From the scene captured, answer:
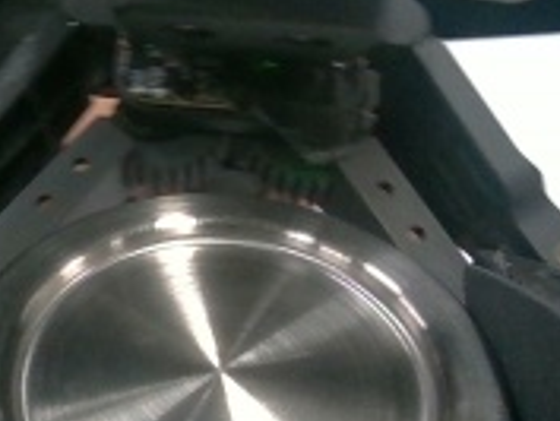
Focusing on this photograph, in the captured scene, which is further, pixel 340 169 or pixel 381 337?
pixel 340 169

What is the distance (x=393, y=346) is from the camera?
0.282 feet

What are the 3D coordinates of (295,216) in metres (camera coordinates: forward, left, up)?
(0.096, -0.002, -0.001)

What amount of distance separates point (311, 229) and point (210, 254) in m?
0.014

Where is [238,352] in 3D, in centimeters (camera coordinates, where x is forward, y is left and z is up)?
(8.2, 0.5, -1.7)

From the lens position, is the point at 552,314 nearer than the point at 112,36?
Yes

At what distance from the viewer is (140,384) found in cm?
7.8

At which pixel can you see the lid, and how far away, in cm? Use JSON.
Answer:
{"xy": [219, 397], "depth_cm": 7.8}

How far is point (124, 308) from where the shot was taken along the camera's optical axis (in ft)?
0.273

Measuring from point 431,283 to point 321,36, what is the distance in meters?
0.045

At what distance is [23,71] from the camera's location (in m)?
0.130

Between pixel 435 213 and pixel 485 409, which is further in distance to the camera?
pixel 435 213

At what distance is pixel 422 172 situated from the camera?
14.4 cm

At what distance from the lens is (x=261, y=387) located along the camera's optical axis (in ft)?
0.262

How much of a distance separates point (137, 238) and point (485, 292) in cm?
4.6

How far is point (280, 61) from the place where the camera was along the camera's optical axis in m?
0.128

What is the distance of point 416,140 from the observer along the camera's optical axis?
5.62 inches

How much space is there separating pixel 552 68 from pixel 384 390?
17.55 inches
